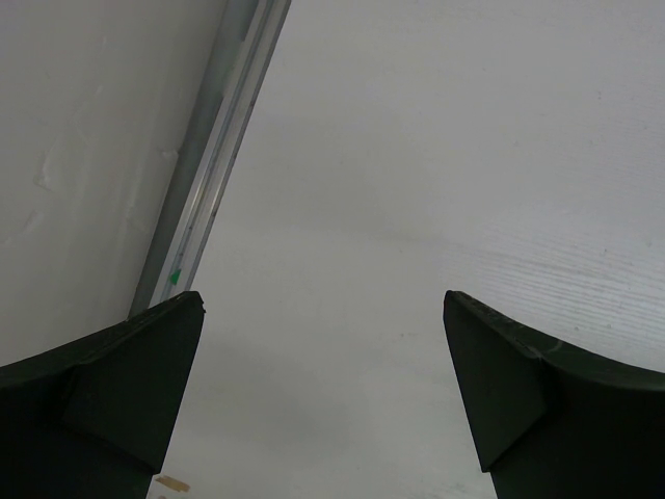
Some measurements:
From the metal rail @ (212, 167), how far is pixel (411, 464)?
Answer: About 0.33 m, straight-line.
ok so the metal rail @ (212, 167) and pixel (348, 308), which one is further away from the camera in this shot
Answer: The metal rail @ (212, 167) is the more distant one.
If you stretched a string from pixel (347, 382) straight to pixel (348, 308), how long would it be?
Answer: I get 0.06 m.
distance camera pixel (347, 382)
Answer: The depth is 0.34 m.
